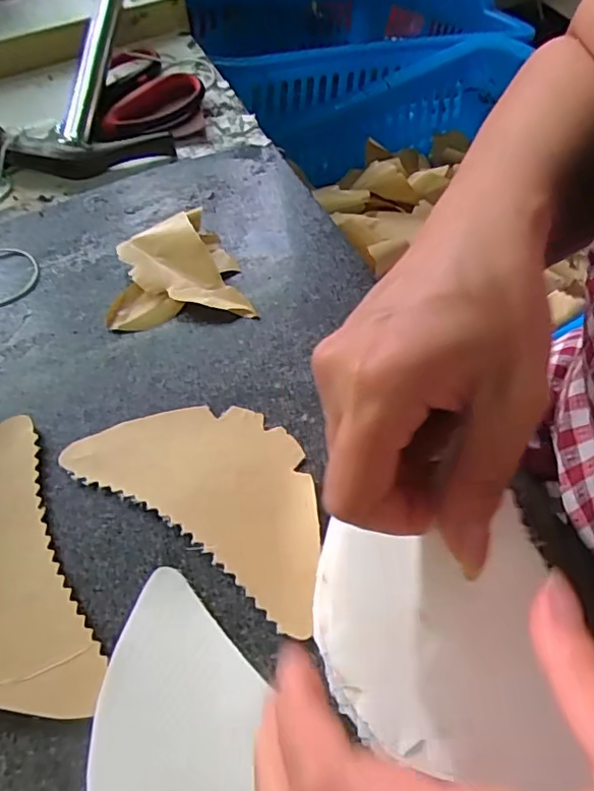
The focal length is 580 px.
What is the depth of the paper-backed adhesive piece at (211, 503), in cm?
28.9
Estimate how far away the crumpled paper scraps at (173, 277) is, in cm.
36.3
